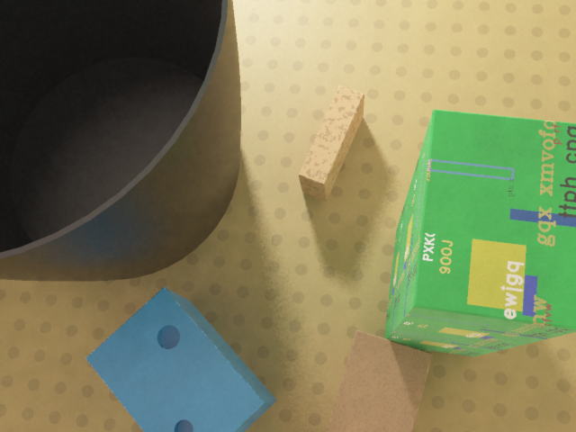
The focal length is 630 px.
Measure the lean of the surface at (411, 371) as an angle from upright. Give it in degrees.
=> 90
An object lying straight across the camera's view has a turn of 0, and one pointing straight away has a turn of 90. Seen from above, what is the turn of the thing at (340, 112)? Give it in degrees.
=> 66
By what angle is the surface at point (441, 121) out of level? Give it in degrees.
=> 0
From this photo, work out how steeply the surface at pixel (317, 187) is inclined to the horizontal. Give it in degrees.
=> 89
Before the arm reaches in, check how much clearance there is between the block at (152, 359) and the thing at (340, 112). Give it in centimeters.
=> 12.1
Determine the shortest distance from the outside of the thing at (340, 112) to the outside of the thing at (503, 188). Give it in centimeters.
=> 5.8
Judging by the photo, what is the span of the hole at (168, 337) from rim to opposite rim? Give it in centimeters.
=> 1.5
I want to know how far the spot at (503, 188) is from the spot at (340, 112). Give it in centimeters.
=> 22.4
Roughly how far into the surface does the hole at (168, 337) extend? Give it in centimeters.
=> 0.7
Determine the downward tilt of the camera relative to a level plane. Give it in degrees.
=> 74
